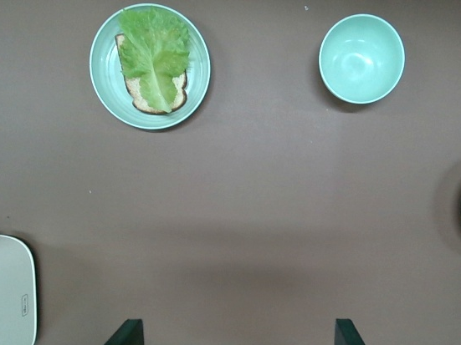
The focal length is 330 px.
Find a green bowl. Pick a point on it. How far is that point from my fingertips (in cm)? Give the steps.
Where the fingertips would meet: at (239, 326), depth ≈ 16.4 cm
Green bowl: at (362, 50), depth ≈ 53.9 cm
Forward = object depth − fingertip depth = 53.9 − 16.4 = 37.5 cm
Right of the fingertips ≈ 18.2 cm
Down from the fingertips ≈ -32.0 cm
Total distance = √(forward² + right² + down²) = √(37.5² + 18.2² + (-32.0)²) = 52.5 cm
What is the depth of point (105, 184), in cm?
58.2
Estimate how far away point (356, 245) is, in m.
0.592
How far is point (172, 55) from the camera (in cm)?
52.4
